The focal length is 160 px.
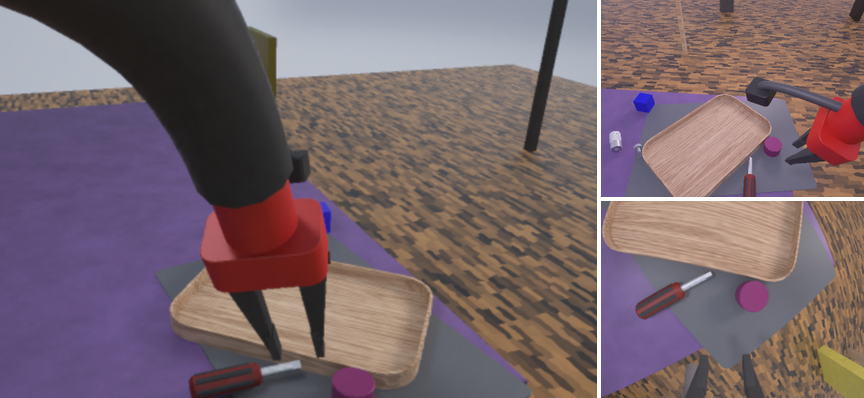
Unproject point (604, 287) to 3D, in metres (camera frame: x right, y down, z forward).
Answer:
(-0.205, -0.020, 0.192)

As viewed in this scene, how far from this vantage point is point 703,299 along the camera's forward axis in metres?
0.227

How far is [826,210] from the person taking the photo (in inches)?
42.04

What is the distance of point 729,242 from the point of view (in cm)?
22.0

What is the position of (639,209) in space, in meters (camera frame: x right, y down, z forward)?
(-0.141, -0.140, 0.184)

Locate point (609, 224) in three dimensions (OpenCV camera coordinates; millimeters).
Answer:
(-190, -119, 171)

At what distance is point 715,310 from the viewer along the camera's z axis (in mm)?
233

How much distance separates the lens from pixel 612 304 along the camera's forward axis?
199 millimetres

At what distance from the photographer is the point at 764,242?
0.758 ft

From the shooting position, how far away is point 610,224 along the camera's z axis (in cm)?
17.6

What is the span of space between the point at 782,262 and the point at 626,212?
0.869 feet

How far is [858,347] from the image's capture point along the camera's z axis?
1392mm

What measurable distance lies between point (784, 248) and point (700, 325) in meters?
0.182

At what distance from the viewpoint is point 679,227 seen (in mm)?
202
